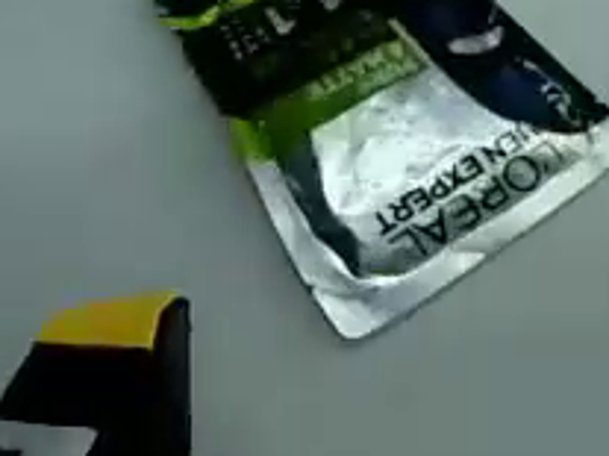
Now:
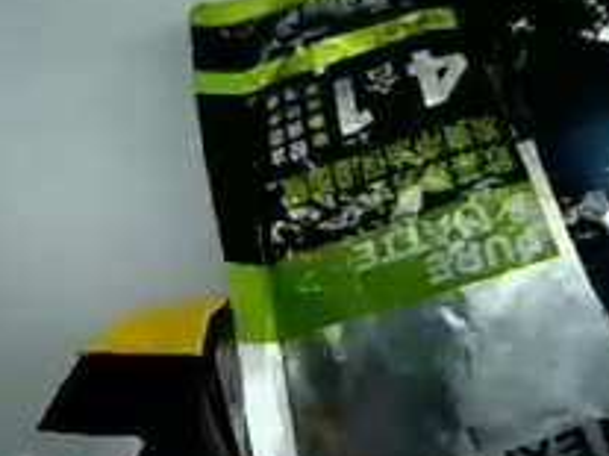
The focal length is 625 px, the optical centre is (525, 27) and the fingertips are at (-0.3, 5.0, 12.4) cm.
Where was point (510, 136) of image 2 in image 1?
[382, 17]
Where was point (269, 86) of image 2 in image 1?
[220, 19]
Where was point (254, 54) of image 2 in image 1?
[205, 3]
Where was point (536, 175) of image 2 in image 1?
[403, 33]
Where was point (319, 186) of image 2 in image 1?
[273, 63]
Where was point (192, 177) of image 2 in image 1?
[182, 79]
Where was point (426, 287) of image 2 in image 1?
[356, 98]
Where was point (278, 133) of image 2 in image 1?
[234, 42]
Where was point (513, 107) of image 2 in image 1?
[379, 3]
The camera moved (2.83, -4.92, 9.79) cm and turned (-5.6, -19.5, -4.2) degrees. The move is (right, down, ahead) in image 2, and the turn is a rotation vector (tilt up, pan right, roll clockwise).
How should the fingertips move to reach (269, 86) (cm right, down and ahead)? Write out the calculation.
In image 1: (220, 19)
Lens distortion: too large to triangulate
Estimated depth: about 15.0 cm
Right of the camera: about -6.6 cm
Down from the camera: about 1.5 cm
From the fingertips = (right, down, depth) - fingertips = (-6.6, 1.5, 15.0) - (-0.3, 5.0, 12.4) = (-6.3, -3.5, 2.6) cm
Between the fingers? no
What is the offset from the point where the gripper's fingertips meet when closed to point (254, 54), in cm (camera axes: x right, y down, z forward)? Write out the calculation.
In image 1: (205, 3)
Lens distortion: too large to triangulate
Estimated depth: about 15.6 cm
Right of the camera: about -7.2 cm
Down from the camera: about 0.7 cm
From the fingertips = (right, down, depth) - fingertips = (-7.2, 0.7, 15.6) - (-0.3, 5.0, 12.4) = (-6.9, -4.3, 3.2) cm
Between the fingers? no
